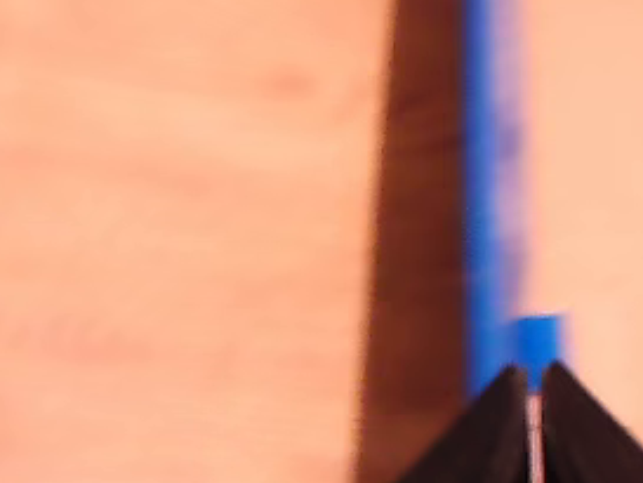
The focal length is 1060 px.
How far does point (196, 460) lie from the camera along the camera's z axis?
0.776ft

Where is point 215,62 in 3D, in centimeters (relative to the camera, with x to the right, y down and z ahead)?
(-3.0, -5.2, 31.2)

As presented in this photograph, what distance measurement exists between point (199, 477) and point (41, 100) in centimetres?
10.8

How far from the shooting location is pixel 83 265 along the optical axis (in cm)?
25.7

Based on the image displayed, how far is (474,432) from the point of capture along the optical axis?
0.112m

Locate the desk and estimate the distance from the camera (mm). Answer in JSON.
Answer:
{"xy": [34, 130], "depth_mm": 277}

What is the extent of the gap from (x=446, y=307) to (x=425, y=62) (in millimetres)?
98

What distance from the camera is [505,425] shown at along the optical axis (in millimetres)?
112

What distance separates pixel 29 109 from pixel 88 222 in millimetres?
37

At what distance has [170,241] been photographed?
0.269m

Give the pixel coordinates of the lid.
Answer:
(486, 151)

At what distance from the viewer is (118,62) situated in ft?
0.985

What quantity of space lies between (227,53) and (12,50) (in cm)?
5.7

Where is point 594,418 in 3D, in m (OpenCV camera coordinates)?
(0.029, 0.019, 0.112)

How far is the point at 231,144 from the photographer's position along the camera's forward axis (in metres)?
0.295

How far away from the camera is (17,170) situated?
268 mm
